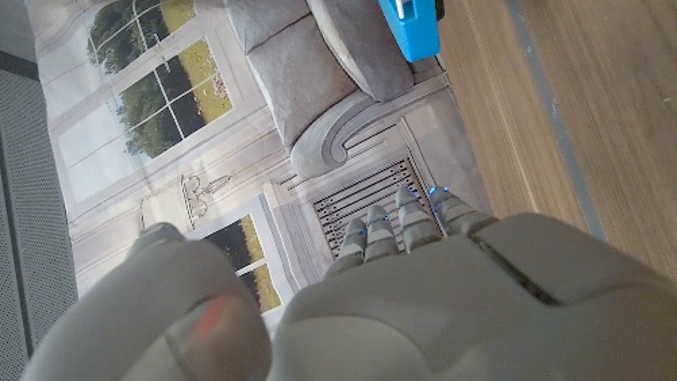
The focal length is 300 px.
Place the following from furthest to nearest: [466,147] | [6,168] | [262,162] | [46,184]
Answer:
1. [46,184]
2. [6,168]
3. [262,162]
4. [466,147]

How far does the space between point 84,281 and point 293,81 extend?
24.46 inches

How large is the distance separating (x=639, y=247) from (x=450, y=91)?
38.9cm

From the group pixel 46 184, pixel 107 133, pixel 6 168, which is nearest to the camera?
pixel 107 133

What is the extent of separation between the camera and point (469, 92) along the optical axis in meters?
0.442

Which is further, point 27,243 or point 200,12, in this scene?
point 27,243

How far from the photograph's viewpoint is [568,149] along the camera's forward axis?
24.7 cm

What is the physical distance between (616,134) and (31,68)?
2.103m

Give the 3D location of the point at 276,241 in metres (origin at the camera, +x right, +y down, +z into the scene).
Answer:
(-0.118, 0.087, 0.566)

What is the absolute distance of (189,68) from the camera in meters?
0.613

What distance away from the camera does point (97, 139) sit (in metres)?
0.661

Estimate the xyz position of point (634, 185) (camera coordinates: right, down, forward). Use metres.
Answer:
(0.180, -0.003, 0.189)

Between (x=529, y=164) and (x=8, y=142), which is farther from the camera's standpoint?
(x=8, y=142)

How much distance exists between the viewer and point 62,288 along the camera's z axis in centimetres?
127.1

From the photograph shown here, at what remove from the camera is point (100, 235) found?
0.663 meters

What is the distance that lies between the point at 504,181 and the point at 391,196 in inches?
7.24

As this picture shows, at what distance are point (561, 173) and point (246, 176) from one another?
0.497 meters

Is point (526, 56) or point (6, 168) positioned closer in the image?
point (526, 56)

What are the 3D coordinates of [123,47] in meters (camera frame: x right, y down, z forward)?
(-0.478, -0.292, 0.645)

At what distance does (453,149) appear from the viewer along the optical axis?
531mm

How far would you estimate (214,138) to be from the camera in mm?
611

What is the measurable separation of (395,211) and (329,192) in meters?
0.122

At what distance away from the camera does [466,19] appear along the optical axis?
0.367m
